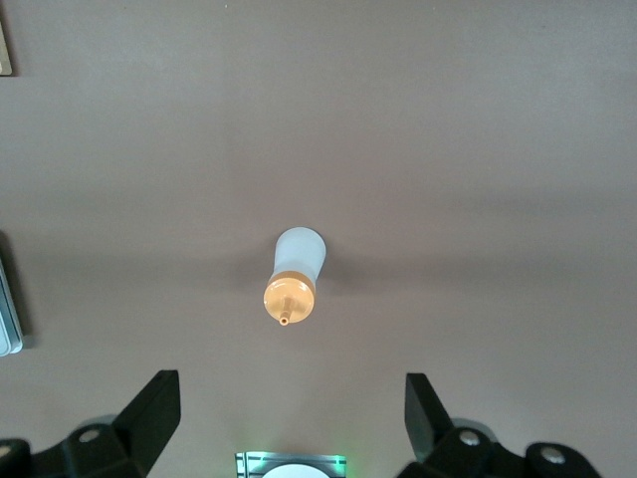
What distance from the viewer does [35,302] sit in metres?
0.594

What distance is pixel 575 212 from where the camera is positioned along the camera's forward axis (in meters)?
0.522

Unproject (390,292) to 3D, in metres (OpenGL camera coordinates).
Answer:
(0.103, -0.076, -0.568)

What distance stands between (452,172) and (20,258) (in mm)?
639

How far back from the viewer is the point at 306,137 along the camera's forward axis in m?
0.503

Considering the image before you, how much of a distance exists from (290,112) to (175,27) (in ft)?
0.557

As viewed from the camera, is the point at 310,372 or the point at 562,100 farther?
the point at 310,372

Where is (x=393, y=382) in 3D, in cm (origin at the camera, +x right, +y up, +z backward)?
(11.7, -22.9, -62.0)

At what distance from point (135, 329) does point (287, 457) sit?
34.6 centimetres

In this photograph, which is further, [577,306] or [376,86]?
[577,306]

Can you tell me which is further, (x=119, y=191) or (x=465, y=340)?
(x=465, y=340)

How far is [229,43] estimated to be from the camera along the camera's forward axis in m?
0.469

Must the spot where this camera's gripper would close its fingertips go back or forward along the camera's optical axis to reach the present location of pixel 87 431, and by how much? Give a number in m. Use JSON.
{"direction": "back", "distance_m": 0.057}

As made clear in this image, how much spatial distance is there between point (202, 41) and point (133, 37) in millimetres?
86

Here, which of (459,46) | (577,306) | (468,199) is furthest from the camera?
(577,306)

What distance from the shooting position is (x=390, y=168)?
511mm

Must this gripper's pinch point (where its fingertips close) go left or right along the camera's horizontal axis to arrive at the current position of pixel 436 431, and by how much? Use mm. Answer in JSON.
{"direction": "right", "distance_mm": 45}

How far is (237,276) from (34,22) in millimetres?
406

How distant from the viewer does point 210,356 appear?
2.016 ft

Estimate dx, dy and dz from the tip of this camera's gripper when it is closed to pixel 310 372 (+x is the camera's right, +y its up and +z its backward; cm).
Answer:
(-0.7, -15.3, -45.5)

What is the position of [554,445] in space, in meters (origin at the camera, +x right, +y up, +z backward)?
(0.063, -0.055, -0.102)

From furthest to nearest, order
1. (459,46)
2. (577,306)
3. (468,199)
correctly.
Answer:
(577,306)
(468,199)
(459,46)

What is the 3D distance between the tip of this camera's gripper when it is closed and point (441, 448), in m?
0.075

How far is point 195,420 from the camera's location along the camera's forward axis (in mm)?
658

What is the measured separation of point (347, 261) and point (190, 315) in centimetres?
25.7

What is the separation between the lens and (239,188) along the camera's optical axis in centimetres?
52.6

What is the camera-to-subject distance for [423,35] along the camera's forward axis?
46.0cm
